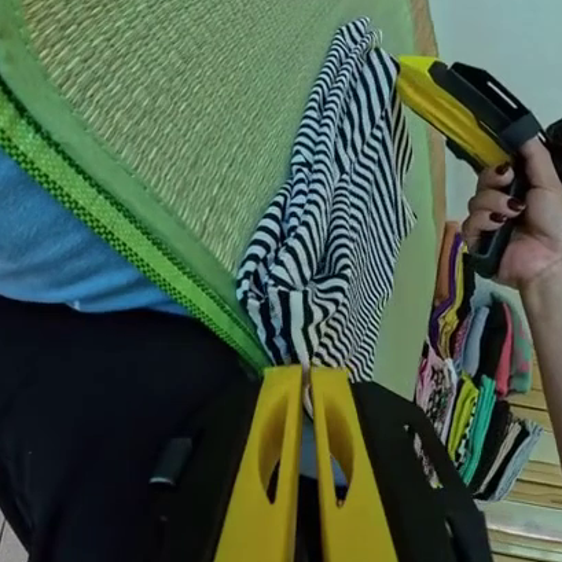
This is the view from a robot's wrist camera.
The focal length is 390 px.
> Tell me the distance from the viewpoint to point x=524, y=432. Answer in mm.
That's 1736 millimetres.
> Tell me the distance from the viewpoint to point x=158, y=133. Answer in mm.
That's 205 millimetres.
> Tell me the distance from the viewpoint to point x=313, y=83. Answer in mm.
That's 409 millimetres.
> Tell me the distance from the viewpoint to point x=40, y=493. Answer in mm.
That's 178 millimetres.
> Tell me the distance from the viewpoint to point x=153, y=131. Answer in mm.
That's 202 millimetres.
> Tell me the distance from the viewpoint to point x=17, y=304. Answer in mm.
That's 243 millimetres.
